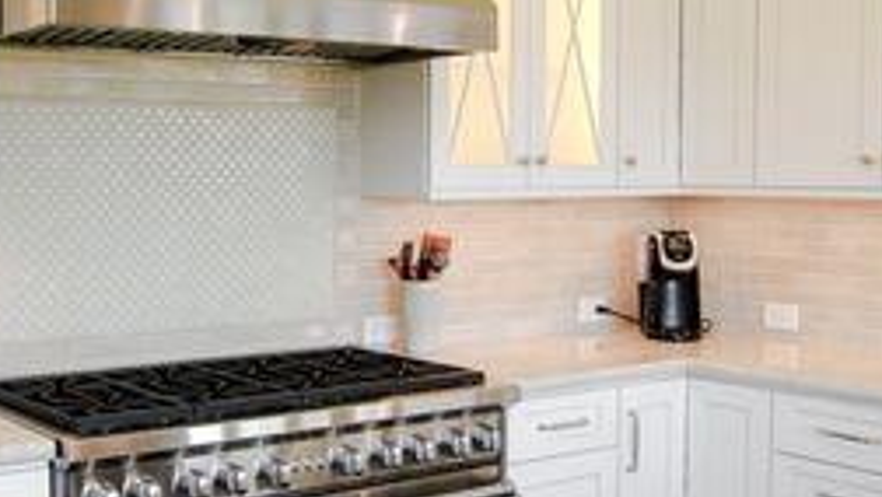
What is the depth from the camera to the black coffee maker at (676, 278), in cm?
455.1
